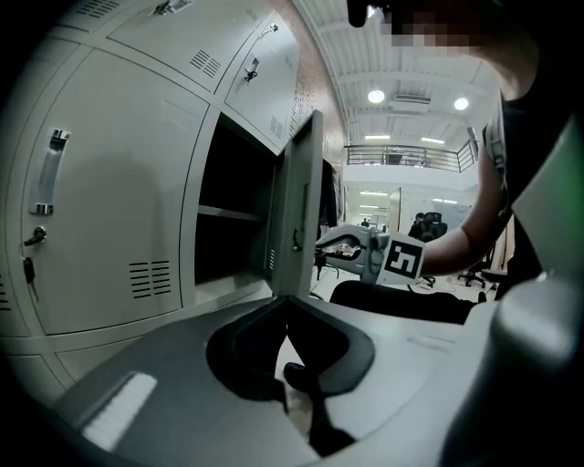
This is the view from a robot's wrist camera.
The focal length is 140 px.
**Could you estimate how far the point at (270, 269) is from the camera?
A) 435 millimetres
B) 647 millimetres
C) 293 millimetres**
A

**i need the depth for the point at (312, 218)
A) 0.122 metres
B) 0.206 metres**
B

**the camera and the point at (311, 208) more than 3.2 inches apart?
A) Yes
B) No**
A

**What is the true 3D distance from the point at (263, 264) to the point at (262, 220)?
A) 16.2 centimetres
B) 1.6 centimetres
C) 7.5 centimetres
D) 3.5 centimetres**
A

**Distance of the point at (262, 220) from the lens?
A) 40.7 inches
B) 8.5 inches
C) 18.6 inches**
C

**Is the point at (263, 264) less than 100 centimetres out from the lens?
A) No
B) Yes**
B

